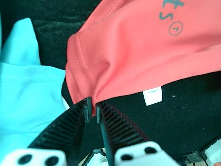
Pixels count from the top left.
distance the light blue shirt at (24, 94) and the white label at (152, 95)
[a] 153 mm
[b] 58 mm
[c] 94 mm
a
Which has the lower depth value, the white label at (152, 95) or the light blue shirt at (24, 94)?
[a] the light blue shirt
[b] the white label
a
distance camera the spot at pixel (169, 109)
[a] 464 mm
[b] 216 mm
b
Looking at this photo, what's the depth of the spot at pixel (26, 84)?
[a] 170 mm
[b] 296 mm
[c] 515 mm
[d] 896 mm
a
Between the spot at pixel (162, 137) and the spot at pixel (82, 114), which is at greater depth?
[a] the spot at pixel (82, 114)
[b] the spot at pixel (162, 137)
b
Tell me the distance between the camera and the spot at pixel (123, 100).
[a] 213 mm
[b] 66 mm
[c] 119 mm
a
